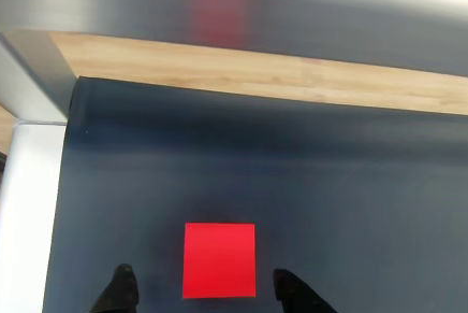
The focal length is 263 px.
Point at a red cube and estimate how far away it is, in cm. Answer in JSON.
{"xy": [220, 260], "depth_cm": 10.9}
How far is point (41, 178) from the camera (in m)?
0.136
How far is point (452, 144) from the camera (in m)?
0.180
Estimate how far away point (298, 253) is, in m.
0.147
